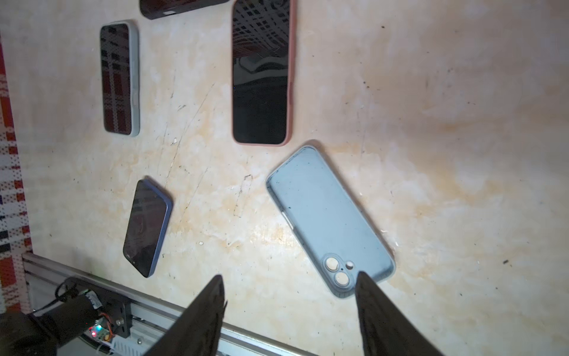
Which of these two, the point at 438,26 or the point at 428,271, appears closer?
the point at 438,26

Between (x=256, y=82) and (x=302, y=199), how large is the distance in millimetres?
131

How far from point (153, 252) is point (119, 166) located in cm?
14.7

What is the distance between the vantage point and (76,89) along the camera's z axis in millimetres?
354

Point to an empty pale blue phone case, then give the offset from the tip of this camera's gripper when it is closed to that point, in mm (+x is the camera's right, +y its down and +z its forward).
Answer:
[329,222], offset (46, -1, 121)

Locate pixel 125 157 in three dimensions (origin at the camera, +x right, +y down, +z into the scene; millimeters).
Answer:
(-267, -25, 326)

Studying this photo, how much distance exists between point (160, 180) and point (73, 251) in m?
0.309

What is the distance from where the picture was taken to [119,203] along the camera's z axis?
343 mm

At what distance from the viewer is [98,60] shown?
0.325 meters

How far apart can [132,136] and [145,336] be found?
32.0cm

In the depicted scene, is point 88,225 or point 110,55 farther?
point 88,225

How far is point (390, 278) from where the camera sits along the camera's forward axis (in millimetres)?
202

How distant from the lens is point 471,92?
16.5 cm

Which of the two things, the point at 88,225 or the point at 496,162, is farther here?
the point at 88,225

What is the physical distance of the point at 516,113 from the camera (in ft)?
0.513

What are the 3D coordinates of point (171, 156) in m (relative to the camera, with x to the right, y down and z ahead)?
(-0.169, -0.024, 0.290)

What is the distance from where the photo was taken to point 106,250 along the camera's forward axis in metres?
0.370

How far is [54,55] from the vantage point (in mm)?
366
